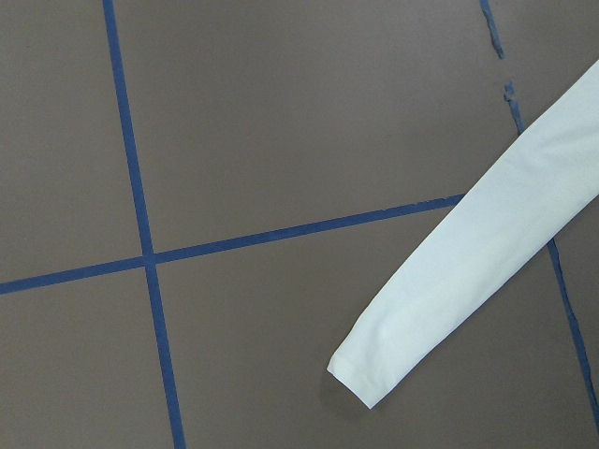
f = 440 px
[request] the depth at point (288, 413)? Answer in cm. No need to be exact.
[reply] 40
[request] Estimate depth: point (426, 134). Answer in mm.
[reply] 455
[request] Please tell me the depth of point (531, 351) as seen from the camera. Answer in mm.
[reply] 433
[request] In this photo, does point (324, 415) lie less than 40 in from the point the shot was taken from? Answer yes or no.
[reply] yes
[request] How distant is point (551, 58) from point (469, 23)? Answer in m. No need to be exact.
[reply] 0.10
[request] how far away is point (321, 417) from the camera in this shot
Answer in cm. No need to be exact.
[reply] 41
